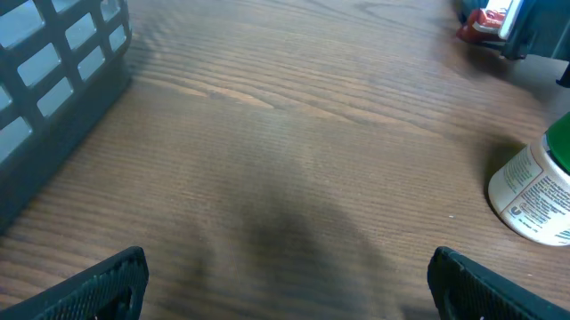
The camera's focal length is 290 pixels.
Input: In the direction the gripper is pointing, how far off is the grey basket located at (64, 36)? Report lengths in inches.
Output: 4.0 in
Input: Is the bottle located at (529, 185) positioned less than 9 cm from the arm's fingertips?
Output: no
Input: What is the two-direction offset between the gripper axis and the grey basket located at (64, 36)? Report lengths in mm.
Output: left: 123 mm / up: 64 mm
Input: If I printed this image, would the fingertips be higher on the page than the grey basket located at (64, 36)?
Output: no
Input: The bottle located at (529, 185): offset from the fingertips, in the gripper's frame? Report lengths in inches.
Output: right: 6.3 in / down: 1.0 in / forward: 3.6 in
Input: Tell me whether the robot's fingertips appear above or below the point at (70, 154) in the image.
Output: below
